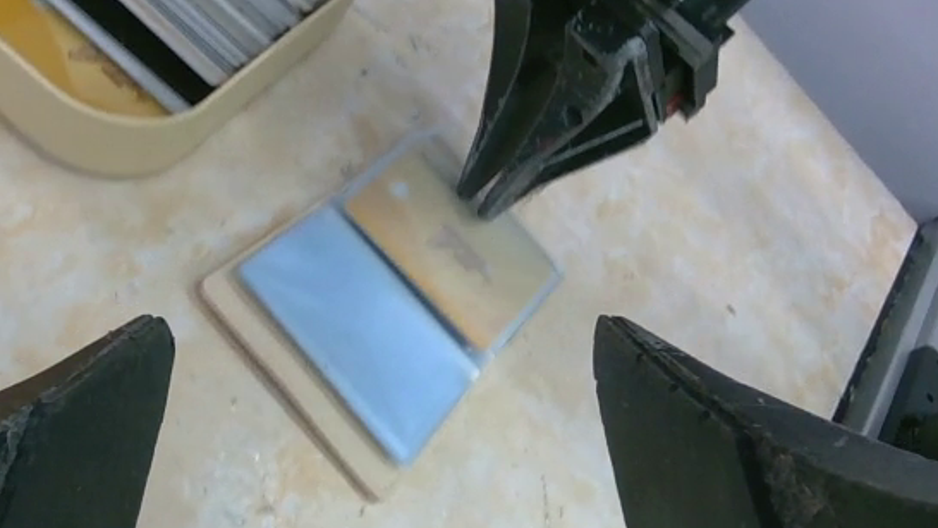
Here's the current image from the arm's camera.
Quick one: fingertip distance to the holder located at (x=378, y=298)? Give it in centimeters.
15.1 cm
